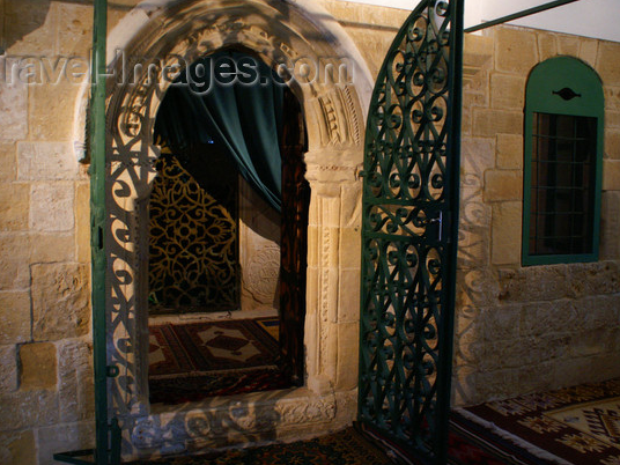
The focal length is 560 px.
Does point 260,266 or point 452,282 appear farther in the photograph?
point 260,266

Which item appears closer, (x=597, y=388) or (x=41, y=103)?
(x=41, y=103)

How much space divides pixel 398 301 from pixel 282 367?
4.63 ft

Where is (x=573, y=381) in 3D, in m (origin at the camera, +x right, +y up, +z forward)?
(1.84, -1.04, 3.90)

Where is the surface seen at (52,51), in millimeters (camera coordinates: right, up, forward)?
(-1158, 815, 2489)

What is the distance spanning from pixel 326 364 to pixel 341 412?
0.28 meters

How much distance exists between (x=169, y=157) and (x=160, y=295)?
1406 millimetres

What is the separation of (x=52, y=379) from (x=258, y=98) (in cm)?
293

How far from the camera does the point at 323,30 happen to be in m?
2.90

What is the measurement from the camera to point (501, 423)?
10.8 ft

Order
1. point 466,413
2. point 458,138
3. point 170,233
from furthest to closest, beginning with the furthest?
1. point 170,233
2. point 466,413
3. point 458,138

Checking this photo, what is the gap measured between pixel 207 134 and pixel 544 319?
3264 millimetres

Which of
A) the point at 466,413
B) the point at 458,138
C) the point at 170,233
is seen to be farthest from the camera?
the point at 170,233

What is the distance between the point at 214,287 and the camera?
230 inches

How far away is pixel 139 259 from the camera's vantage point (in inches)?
108

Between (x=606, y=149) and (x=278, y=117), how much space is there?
279 cm

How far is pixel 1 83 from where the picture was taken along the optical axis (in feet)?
7.98

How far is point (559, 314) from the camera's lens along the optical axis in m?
3.78

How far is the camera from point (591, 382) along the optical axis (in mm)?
3970

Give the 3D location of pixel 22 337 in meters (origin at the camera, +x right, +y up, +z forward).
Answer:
(-1.31, -0.48, 2.56)

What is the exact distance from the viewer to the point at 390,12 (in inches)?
121

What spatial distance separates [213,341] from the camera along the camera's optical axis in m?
4.79

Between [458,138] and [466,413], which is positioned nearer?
[458,138]
